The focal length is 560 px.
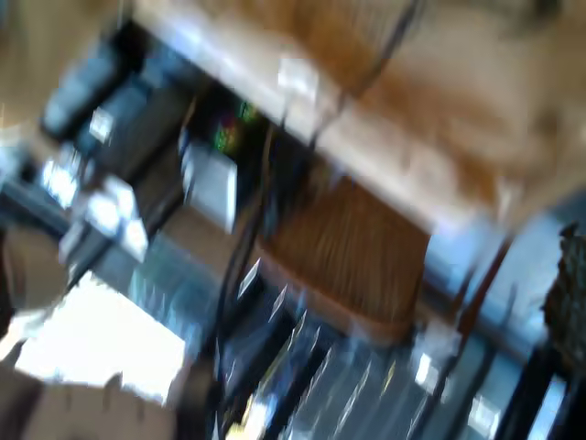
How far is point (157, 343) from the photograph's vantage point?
2911mm

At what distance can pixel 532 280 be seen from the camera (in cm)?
217.8

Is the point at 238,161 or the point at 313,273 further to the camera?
the point at 238,161

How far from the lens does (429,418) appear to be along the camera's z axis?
2.89m

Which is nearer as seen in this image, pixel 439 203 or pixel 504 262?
pixel 439 203

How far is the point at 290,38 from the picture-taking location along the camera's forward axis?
1.942 ft

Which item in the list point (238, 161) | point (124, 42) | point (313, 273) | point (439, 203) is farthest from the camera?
point (124, 42)

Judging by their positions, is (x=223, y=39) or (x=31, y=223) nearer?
(x=223, y=39)

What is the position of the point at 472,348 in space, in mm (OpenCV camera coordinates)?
(953, 657, 2951)

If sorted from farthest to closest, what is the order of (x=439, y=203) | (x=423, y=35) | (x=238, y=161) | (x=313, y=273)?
(x=238, y=161) → (x=313, y=273) → (x=439, y=203) → (x=423, y=35)

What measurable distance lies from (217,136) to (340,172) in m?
0.62

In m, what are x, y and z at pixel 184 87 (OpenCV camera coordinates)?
(-0.516, -0.659, 2.714)

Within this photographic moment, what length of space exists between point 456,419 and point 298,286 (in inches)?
69.55

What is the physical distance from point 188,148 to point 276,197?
0.43 metres

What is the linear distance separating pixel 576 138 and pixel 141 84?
8.298ft

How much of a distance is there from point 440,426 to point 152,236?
1.74 metres

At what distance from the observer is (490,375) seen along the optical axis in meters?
2.92

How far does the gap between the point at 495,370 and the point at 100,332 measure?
6.684 feet

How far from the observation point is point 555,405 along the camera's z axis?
2302 mm

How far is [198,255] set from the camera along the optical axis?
8.472 feet

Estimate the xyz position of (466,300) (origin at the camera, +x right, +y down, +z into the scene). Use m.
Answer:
(0.744, 0.324, 2.374)

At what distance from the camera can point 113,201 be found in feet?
6.59

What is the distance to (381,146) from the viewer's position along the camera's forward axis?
2.032 feet
